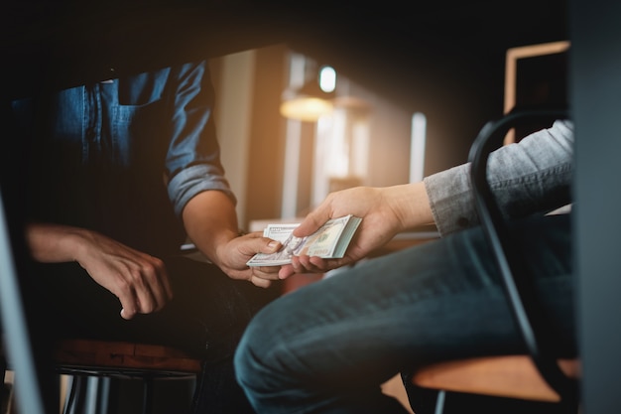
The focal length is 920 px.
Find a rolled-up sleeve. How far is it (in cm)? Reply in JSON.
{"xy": [193, 139], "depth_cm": 161.7}
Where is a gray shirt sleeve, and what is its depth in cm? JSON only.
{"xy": [509, 180], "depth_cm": 113.8}
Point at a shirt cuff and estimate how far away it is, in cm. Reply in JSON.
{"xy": [195, 186], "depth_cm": 157.4}
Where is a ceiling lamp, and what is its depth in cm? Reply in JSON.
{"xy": [307, 102], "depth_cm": 491.7}
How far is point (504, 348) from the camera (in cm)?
96.9
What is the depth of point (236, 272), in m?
1.502
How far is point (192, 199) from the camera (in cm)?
158.3
